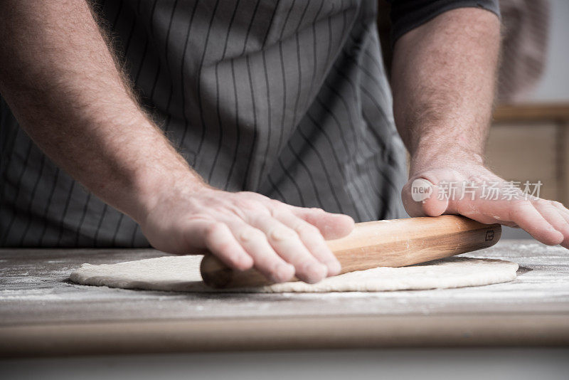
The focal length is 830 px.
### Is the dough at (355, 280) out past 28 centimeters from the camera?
yes

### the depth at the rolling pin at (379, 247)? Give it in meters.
0.654 meters, roughly.

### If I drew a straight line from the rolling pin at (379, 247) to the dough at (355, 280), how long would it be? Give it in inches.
approx 2.1 inches

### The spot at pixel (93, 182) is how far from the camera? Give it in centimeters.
It's about 69.2 centimeters away.

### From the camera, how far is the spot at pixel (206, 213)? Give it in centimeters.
I'd estimate 59.6 centimeters.

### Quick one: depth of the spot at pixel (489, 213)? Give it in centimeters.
75.5 centimeters.

